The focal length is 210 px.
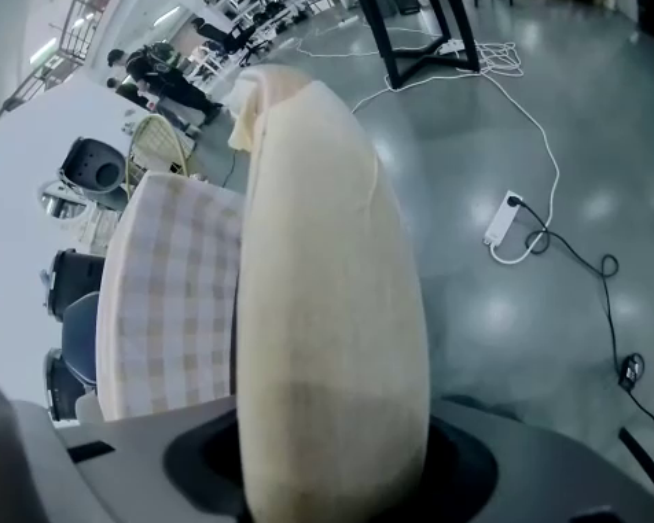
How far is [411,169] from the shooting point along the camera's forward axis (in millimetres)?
762

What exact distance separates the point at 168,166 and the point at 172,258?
3171mm

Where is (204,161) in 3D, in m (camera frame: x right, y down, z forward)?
(-1.295, -1.099, 1.967)

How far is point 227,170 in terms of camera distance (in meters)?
1.559

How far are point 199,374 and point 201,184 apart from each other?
0.403 metres

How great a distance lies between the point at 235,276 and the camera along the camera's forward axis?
48.2 cm

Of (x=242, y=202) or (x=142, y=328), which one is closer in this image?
(x=142, y=328)

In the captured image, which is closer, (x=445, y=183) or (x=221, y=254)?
(x=221, y=254)

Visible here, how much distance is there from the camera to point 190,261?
384 millimetres

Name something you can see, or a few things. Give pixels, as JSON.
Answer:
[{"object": "back rail", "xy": [322, 306]}]

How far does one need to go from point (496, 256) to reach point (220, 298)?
2.526ft

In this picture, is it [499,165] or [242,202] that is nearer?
[242,202]

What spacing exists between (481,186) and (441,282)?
14.83 inches

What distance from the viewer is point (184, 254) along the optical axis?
37.7 cm

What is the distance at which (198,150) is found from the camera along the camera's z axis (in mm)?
2236

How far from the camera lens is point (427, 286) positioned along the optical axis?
609 millimetres

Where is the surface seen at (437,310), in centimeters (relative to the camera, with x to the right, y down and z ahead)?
(33.7, 14.4, 57.2)

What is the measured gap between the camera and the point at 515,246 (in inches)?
20.15
